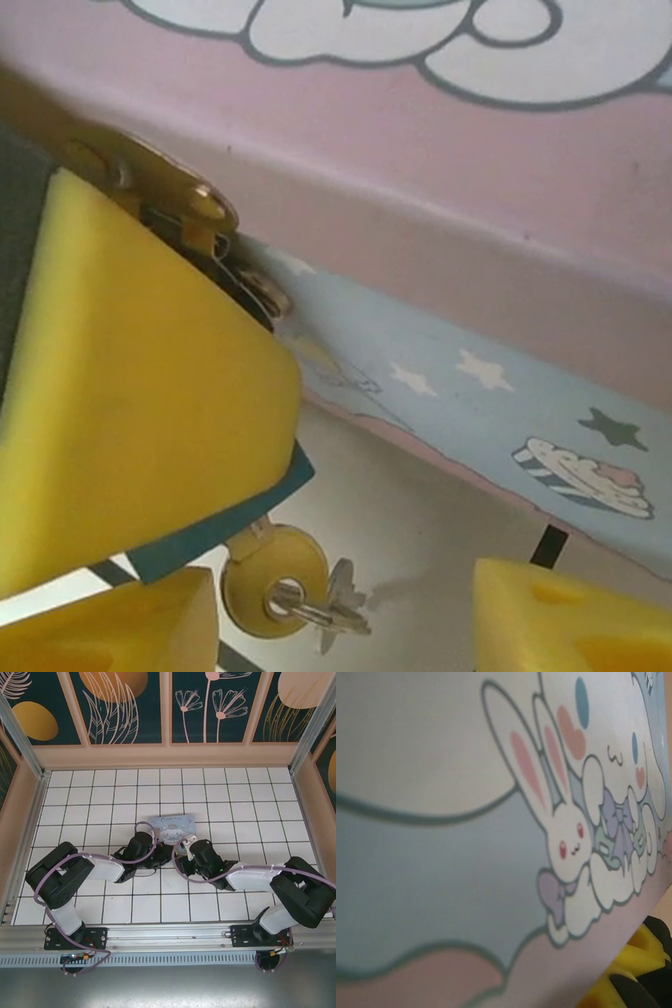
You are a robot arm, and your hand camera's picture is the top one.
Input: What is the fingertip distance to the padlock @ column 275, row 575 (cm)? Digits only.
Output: 1.0
